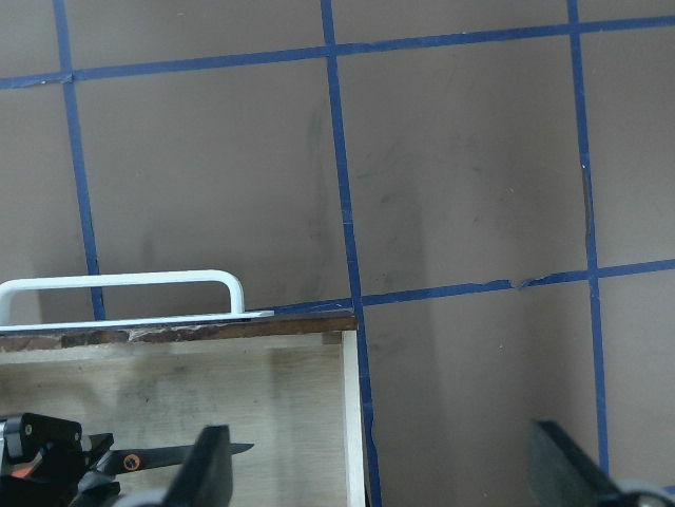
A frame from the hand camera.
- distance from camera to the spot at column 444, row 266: 482 millimetres
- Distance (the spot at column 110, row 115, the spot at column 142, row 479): 316 millimetres
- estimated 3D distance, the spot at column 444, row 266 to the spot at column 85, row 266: 344 millimetres
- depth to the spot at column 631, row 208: 490 millimetres
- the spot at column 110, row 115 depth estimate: 453 millimetres
